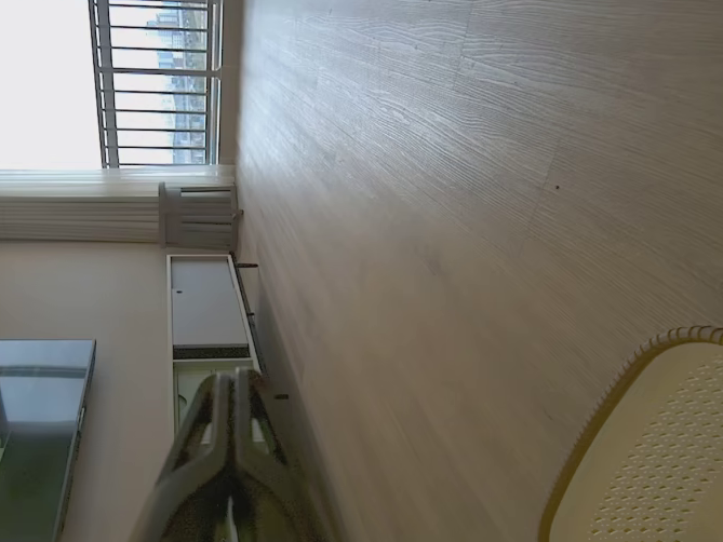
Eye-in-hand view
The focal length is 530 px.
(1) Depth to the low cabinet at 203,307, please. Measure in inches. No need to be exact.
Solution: 87 in
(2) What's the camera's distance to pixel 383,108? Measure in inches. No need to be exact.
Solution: 50 in
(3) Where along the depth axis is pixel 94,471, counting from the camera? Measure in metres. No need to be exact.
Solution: 1.88 m
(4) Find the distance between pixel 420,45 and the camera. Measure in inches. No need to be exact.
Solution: 43 in
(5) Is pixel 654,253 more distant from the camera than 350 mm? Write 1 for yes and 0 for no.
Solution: 1
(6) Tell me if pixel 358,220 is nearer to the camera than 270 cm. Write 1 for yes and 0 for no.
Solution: 1
